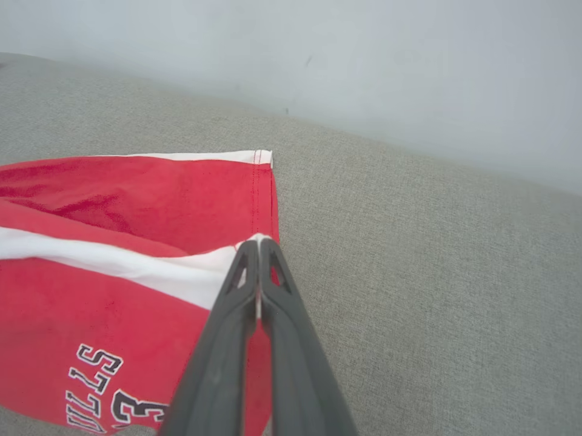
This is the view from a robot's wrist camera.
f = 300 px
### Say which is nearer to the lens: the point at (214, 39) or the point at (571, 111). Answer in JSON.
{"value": "point at (571, 111)"}

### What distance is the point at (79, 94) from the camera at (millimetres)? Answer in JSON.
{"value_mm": 378}

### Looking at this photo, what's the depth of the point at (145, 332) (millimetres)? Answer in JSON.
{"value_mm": 133}

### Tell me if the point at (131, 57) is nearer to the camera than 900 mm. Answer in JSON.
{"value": true}

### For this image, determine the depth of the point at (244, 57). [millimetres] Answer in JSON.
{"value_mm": 471}

